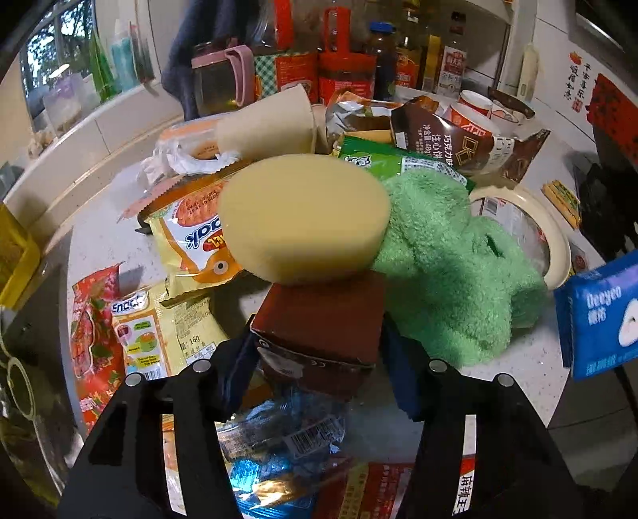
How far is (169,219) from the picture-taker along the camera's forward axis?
0.141 metres

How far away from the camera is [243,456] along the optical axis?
100 millimetres

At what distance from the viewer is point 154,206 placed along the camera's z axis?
0.149 m

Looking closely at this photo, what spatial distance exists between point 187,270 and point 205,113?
0.297 m

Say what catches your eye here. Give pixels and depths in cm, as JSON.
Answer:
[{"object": "small dark red carton", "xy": [323, 319], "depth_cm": 9.6}, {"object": "round yellow sponge", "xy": [303, 216], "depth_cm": 10.4}, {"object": "green cloth", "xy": [447, 256], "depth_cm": 11.2}]

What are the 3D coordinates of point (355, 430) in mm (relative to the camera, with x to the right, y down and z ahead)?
(20, 99, 116)

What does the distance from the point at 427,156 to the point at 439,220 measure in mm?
76

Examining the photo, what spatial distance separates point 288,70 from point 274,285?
0.281 metres

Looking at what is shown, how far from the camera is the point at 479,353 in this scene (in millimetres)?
126

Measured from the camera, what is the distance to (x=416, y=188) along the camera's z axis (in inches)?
4.75

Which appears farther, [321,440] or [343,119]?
[343,119]

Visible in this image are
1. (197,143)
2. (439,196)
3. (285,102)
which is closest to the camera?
(439,196)

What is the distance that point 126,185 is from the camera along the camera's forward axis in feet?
0.742

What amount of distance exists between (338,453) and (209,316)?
0.107 metres

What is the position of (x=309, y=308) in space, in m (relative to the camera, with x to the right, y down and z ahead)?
(-0.005, 0.020, 0.100)

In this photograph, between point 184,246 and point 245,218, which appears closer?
point 245,218

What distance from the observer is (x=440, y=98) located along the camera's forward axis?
14.20 inches

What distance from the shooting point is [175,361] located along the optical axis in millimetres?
113
